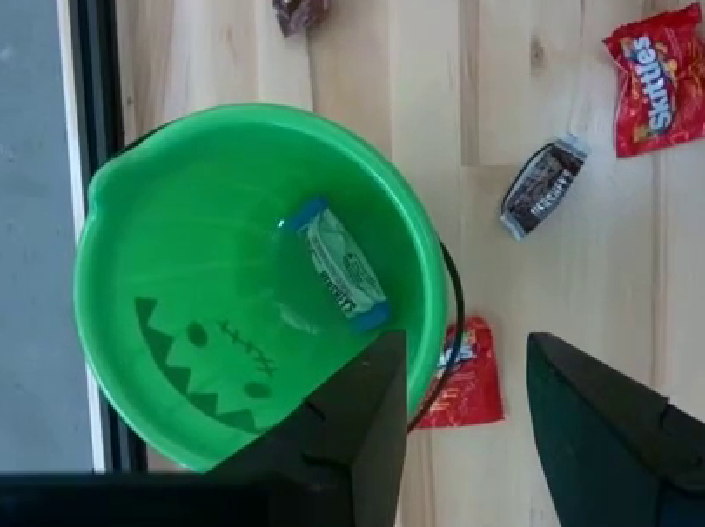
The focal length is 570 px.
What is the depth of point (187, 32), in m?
0.370
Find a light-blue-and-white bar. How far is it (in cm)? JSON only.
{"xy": [335, 266], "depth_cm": 34.9}
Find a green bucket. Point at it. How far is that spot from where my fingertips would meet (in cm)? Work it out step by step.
Where the fingertips would meet: pixel (469, 356), depth ≈ 11.0 cm
Green bucket: pixel (248, 270), depth ≈ 36.4 cm
Forward = object depth - fingertip depth = 36.4 - 11.0 = 25.4 cm
Right of the fingertips ≈ -12.0 cm
Down from the fingertips ≈ -1.1 cm
Straight-line distance = √(forward² + right² + down²) = √(25.4² + (-12.0)² + (-1.1)²) = 28.1 cm
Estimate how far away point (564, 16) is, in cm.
34.3
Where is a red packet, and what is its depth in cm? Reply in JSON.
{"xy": [465, 381], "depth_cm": 36.5}
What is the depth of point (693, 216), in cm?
34.6
